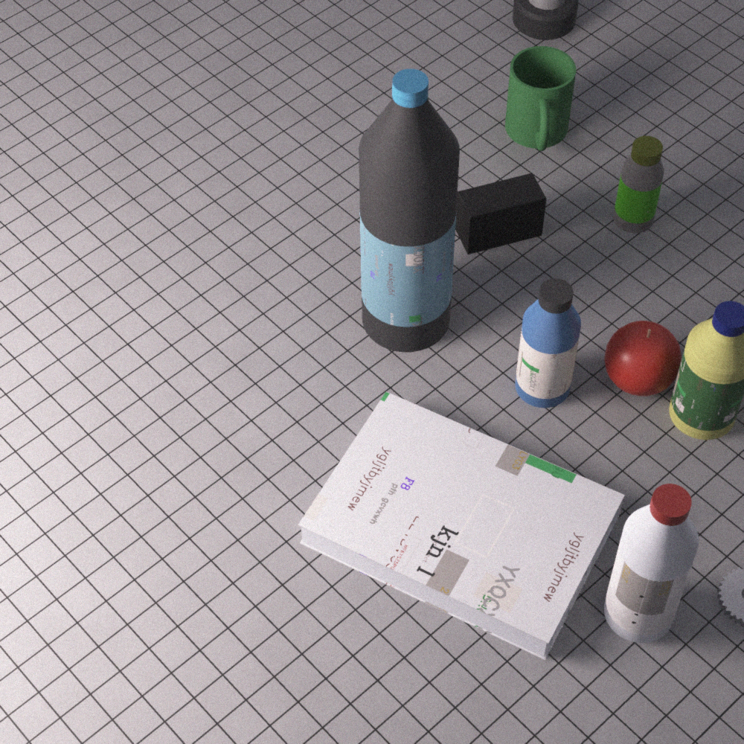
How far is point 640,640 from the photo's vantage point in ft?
4.06

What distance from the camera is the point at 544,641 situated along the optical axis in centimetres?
120.6

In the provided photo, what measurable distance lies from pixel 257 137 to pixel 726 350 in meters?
0.60

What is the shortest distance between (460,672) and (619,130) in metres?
0.68

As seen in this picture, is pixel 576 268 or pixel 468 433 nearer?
pixel 468 433

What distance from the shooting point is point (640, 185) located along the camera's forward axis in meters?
1.46

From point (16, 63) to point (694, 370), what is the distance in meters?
0.87

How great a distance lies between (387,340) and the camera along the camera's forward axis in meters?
1.42

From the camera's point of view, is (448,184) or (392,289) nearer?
(448,184)

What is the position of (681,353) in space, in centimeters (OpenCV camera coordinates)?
(29.0, -1.7, 136.8)

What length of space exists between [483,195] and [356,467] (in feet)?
1.10

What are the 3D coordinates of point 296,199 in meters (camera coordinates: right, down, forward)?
(-0.080, -0.183, 1.552)

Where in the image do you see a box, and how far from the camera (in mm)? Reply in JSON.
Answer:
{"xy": [500, 213], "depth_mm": 1468}

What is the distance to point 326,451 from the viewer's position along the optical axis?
135.9cm

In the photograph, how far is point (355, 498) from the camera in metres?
1.29

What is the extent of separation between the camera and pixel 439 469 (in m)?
1.31

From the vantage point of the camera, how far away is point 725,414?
4.377 ft
